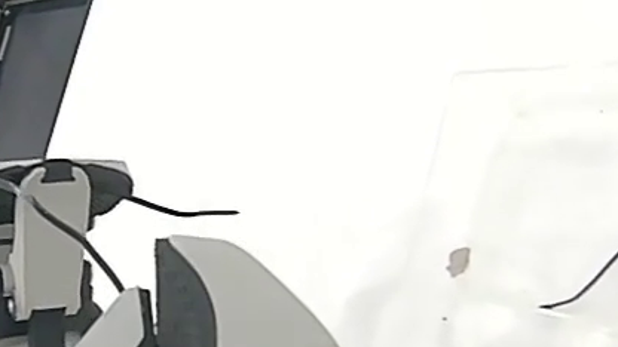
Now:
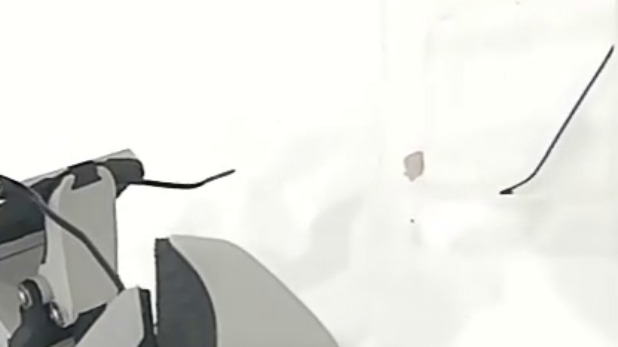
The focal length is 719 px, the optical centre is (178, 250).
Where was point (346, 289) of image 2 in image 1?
out of view
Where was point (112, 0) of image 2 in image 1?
[215, 43]
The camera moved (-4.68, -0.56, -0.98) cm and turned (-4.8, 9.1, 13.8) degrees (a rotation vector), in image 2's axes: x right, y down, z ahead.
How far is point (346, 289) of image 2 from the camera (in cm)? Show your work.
Same point in image 1: out of view, so can't triangulate
Depth ~ 37.5 cm
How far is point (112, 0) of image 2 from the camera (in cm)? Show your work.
Same point in image 1: (215, 43)
Lens distortion: small
Corrected for the turn = (215, 43) rotated by (4.8, -9.1, -13.8) degrees = (41, -15)
Parallax in x = 41 - 112 = -71 px
Pixels from centre = 41 - 178 = -137 px
Depth = (focal length * move right - pixels from centre * move ahead) / parallax = (719 * (-4.68) - (-137) * (-0.98)) / (-71) = (-3364.92 - 134.26) / (-71) = -3499.18 / (-71) = 49.3 cm
